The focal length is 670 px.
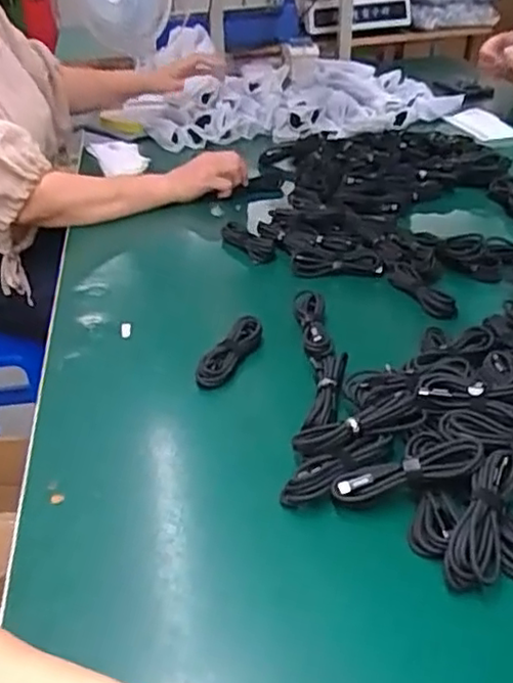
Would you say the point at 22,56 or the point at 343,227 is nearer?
the point at 343,227

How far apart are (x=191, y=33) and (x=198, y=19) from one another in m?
0.057

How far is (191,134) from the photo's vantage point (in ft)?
4.477

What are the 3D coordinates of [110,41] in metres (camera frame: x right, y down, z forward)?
(-0.332, -0.666, 1.586)

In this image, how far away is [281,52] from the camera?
1.824m

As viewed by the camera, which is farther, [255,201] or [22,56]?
[22,56]

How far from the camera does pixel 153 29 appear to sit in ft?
5.266

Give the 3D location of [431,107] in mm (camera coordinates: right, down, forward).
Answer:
(367, -484, 1492)

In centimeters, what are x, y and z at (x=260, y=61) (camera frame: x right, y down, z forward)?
(0.7, -72.5, 186.2)

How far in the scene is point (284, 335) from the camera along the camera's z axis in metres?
0.848

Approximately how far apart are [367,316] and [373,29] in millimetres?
1455

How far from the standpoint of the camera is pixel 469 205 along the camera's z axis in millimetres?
1068

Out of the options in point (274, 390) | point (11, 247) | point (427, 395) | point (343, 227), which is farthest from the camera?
point (11, 247)

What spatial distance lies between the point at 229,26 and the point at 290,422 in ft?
4.775

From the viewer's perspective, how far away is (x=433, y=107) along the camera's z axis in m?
1.495

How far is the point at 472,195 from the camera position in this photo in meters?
1.100

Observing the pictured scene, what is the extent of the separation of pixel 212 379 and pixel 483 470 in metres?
0.273

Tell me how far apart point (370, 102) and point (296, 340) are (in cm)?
77.8

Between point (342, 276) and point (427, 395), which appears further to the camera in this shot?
point (342, 276)

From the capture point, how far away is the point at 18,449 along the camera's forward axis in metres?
1.150

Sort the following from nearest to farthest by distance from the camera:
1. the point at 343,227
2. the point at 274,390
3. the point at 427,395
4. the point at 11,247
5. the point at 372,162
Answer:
the point at 427,395, the point at 274,390, the point at 343,227, the point at 11,247, the point at 372,162

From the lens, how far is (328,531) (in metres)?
0.896

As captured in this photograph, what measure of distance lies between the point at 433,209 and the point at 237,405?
45.9 centimetres
